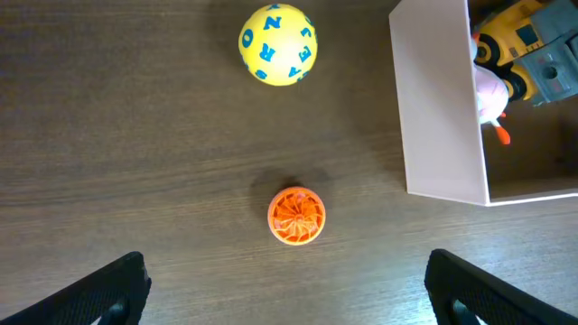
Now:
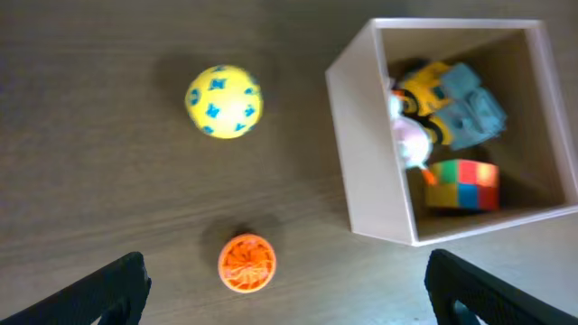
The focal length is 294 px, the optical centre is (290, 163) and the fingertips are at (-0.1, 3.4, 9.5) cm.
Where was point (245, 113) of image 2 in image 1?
[301, 57]
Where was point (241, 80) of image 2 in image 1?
[298, 19]
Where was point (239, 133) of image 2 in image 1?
[293, 79]
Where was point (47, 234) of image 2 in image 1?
[105, 176]
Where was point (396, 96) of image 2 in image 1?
[475, 40]
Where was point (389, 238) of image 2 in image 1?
[455, 199]
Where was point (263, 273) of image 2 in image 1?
[312, 226]
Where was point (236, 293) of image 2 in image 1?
[284, 245]
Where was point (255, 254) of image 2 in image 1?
[304, 207]
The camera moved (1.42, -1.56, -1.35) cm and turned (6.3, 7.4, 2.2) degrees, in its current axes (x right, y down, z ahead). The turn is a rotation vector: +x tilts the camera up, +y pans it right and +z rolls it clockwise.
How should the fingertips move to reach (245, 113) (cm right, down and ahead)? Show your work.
In image 1: (301, 57)
Lens distortion: small
Without the rotation = (301, 57) rotated by (-6.3, -7.4, -2.2) degrees = (260, 92)
Shift in y = 92 - 113 = -21 px
Pixels from centre = 92 - 163 = -71 px
Depth = (focal length × move down - pixels from centre × move ahead) / shift = (294 × (-1.56) - (-71) × (-1.35)) / (-21) = (-458.64 - 95.85) / (-21) = -554.49 / (-21) = 26.4 cm
Right of the camera = (x - centre x) × depth / focal length = (245 - 290) × 26.4 / 294 = -4.0 cm
Down from the camera = (y - centre y) × depth / focal length = (113 - 163) × 26.4 / 294 = -4.5 cm
From the fingertips = (right, down, depth) - fingertips = (-4.0, -4.5, 26.4) - (-0.1, 3.4, 9.5) = (-3.9, -7.9, 16.9) cm
If I closed now, would that point be between the fingertips? no
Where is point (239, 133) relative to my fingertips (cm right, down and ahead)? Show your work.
In image 1: (293, 79)
Lens distortion: small
Without the rotation = (293, 79) rotated by (-6.3, -7.4, -2.2) degrees = (253, 113)
Shift in y = 113 - 133 = -20 px
Pixels from centre = 113 - 163 = -50 px
Depth = (focal length × move down - pixels from centre × move ahead) / shift = (294 × (-1.56) - (-50) × (-1.35)) / (-20) = (-458.64 - 67.5) / (-20) = -526.14 / (-20) = 26.3 cm
Right of the camera = (x - centre x) × depth / focal length = (239 - 290) × 26.3 / 294 = -4.6 cm
Down from the camera = (y - centre y) × depth / focal length = (133 - 163) × 26.3 / 294 = -2.7 cm
From the fingertips = (right, down, depth) - fingertips = (-4.6, -2.7, 26.3) - (-0.1, 3.4, 9.5) = (-4.5, -6.1, 16.8) cm
If I closed now, would that point be between the fingertips? no
